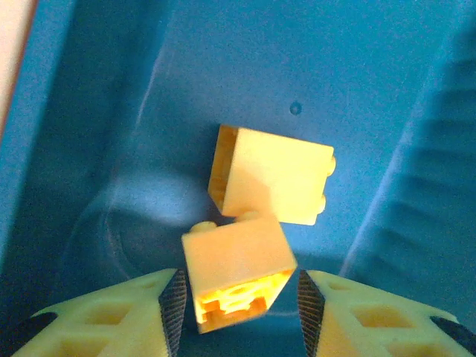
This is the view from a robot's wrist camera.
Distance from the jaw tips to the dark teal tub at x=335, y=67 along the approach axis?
around 0.079 metres
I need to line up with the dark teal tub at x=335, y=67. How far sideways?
right by 0.043 metres
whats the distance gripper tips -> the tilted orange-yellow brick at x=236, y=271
around 0.009 metres
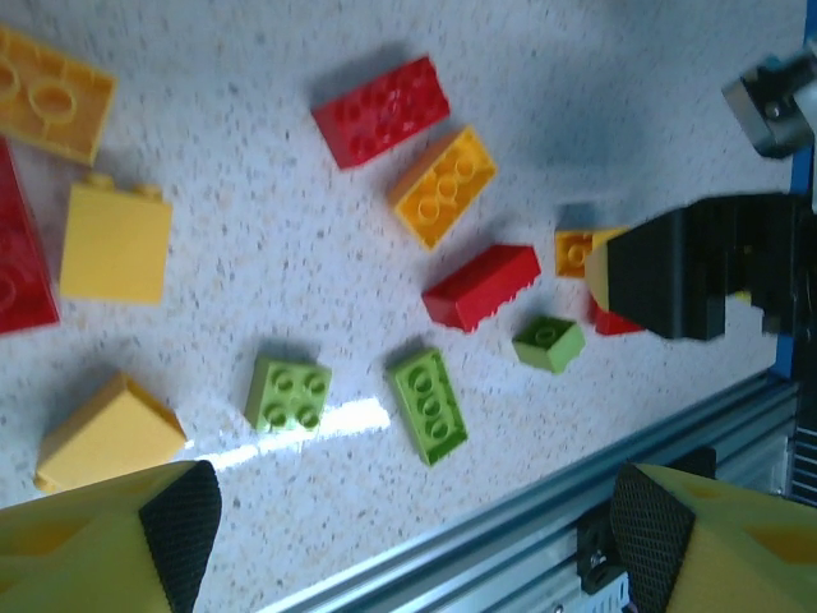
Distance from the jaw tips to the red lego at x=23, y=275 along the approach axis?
around 0.083 metres
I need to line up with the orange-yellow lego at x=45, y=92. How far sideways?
left by 0.125 metres
